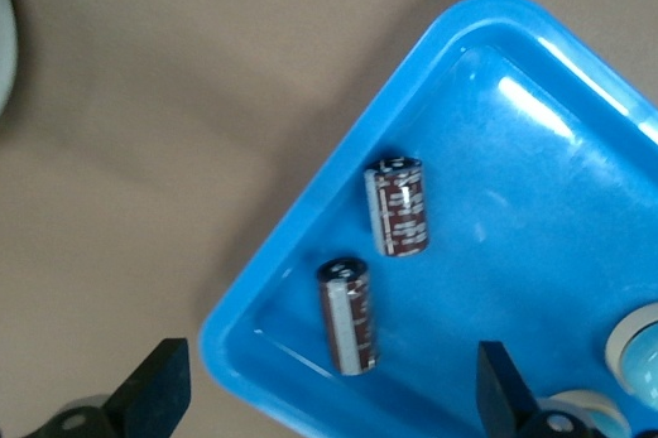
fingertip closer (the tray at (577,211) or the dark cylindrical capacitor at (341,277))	dark cylindrical capacitor
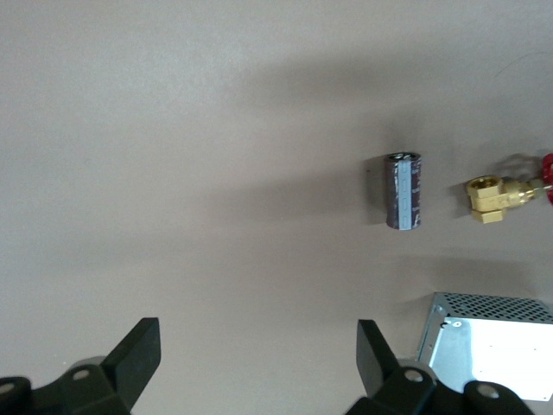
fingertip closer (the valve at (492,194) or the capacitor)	capacitor
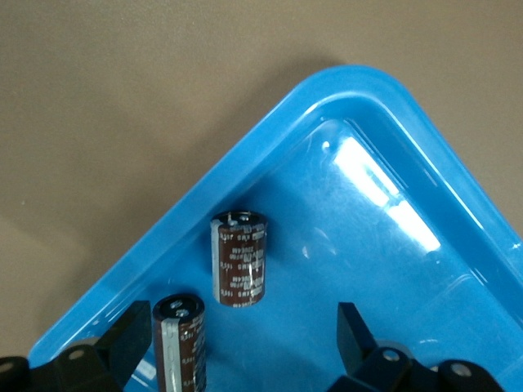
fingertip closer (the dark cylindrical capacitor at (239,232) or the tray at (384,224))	dark cylindrical capacitor
